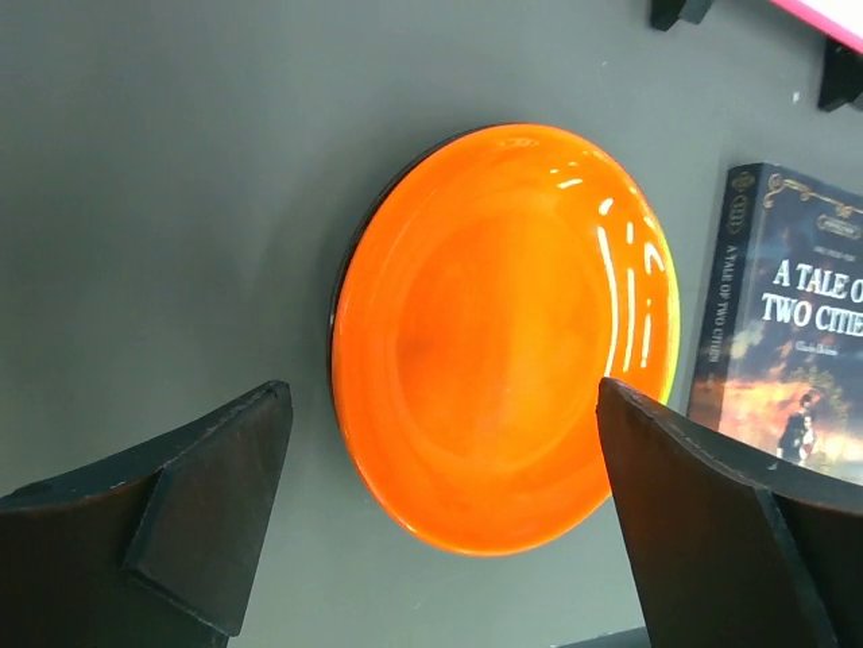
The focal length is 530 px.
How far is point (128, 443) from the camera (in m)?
0.159
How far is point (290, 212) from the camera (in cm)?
17.4
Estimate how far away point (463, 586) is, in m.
0.222
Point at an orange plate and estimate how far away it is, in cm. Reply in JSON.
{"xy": [499, 339], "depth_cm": 21.0}
